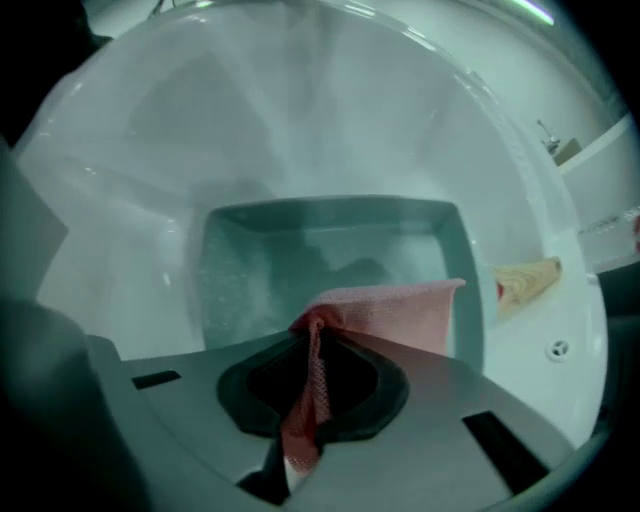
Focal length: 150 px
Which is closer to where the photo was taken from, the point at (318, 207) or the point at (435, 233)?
I'd say the point at (318, 207).
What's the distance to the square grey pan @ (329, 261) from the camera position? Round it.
It's about 12 cm away.
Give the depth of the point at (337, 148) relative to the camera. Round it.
It's about 13 cm away.
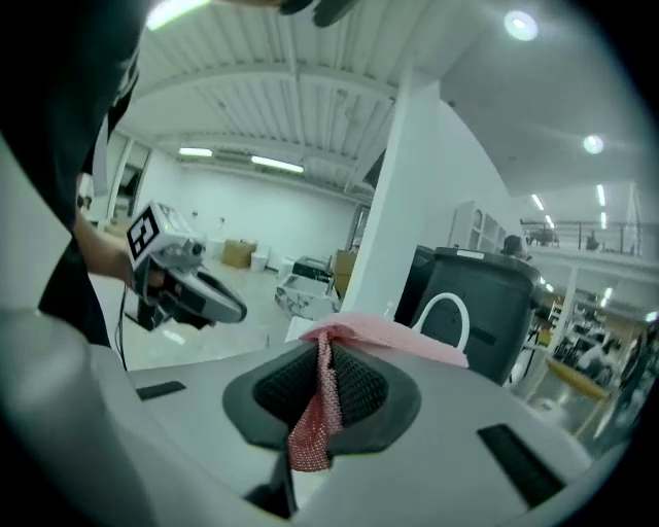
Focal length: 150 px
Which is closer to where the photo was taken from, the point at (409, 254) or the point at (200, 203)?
I'd say the point at (409, 254).
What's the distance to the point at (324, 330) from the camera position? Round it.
It's about 10 cm away.
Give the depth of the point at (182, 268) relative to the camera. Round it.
It's about 15 cm away.
